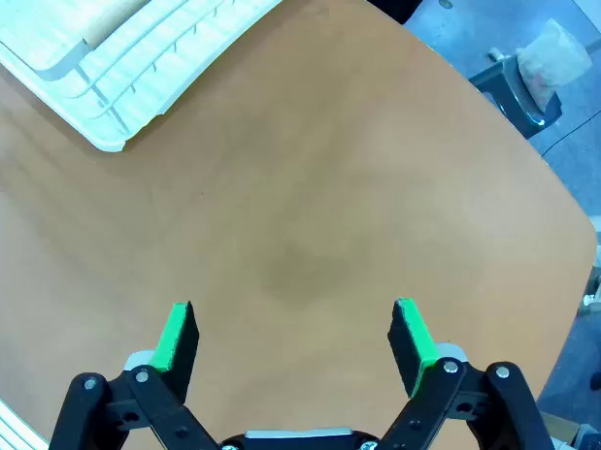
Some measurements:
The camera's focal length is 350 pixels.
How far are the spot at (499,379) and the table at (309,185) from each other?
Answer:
24.4cm
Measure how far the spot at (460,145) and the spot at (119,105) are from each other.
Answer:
35.5cm
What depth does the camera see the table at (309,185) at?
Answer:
31.7cm
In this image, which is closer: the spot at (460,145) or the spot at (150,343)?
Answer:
the spot at (150,343)
